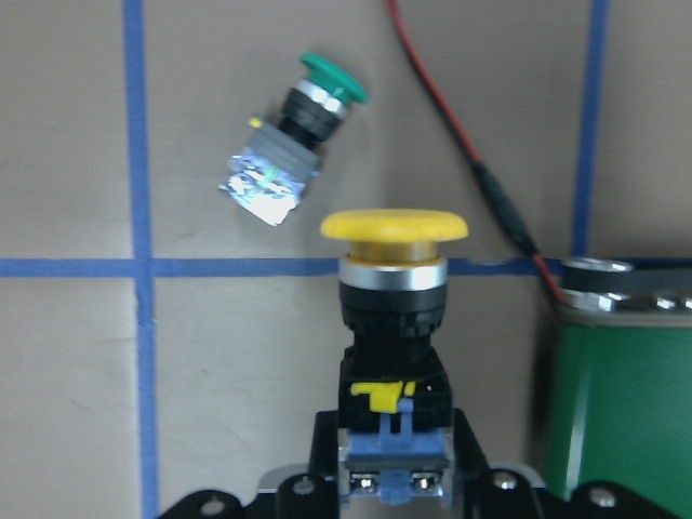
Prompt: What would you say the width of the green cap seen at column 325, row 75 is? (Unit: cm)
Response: 1.2

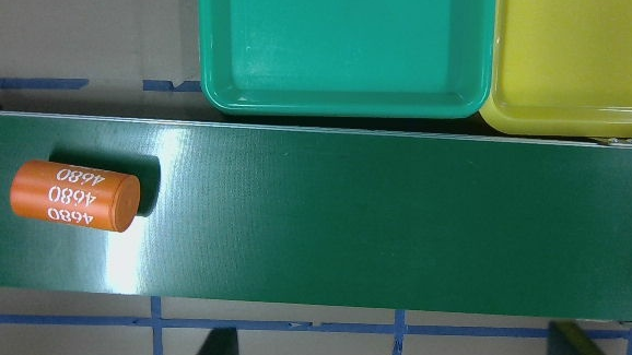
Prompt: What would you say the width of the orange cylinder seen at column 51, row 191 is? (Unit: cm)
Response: 4.4

